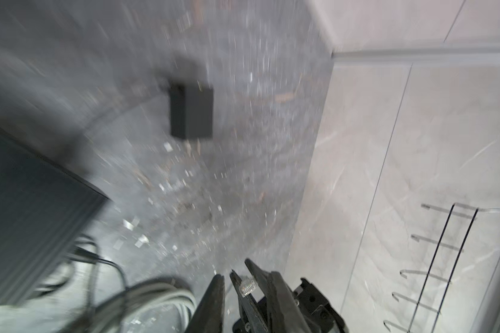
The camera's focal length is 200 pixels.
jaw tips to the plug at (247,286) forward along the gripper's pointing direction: 0.05 m
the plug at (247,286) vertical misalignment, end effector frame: 0.07 m down
